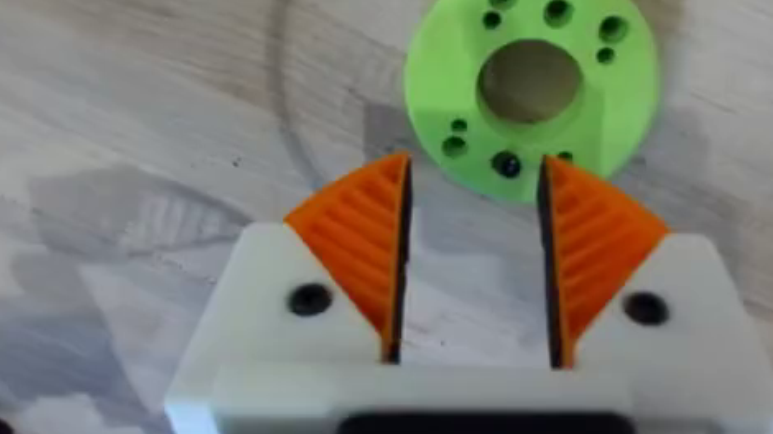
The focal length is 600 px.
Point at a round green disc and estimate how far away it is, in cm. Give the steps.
Location: (499, 7)
Endpoints: (408, 112), (652, 38)
Span in the image = √((652 - 408)² + (112 - 38)²) = 255 px
Physical span ≈ 8.7 cm
Depth = focal length · physical span / span in the image = 600 · 8.7 / 255 = 20.5 cm
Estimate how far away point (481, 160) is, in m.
0.221
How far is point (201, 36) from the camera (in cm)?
23.2
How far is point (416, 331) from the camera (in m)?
0.280
